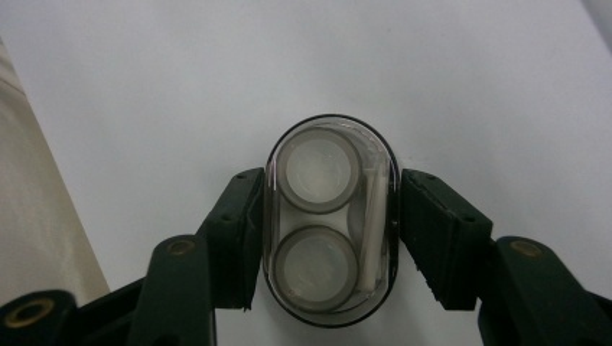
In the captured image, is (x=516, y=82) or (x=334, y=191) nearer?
(x=334, y=191)

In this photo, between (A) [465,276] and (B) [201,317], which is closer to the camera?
(B) [201,317]

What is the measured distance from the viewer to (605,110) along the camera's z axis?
0.361 ft

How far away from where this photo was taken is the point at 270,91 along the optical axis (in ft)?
0.38

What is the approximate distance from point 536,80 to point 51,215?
0.20 m

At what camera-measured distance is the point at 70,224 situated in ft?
0.45

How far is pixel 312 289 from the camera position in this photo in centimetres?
9.5

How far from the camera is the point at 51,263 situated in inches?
5.10

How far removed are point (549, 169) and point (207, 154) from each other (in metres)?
0.12

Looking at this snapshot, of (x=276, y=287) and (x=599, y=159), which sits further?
(x=599, y=159)

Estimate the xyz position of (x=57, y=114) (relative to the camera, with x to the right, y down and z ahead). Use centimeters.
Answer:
(-9.6, -2.2, 12.0)

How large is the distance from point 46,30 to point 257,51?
84 mm

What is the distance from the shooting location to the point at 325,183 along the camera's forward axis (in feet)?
0.26

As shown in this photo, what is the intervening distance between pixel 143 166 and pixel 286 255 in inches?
2.71

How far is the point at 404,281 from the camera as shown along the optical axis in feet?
0.36

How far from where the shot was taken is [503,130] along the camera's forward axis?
4.38 inches

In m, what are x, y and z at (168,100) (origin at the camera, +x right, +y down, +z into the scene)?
(-0.052, -0.027, 0.118)

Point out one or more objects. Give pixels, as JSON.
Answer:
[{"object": "clear oval case", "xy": [329, 219]}]
